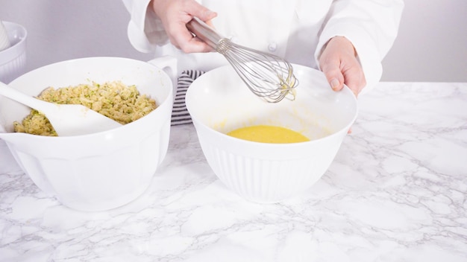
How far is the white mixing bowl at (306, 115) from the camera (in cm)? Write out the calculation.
Edge pixels: (186, 107), (358, 107)
True size ≈ 25.9 cm
Size in the image = 358 − 186 = 172 px
Focal length ≈ 430 px
Depth = focal length × true size / size in the image = 430 × 25.9 / 172 = 64.8 cm
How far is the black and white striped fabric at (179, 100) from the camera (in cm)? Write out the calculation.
Edge pixels: (192, 69), (178, 125)
True size ≈ 10.8 cm
Size in the image = √((192 − 178)² + (125 − 69)²) = 58 px
Depth = focal length × true size / size in the image = 430 × 10.8 / 58 = 80.1 cm
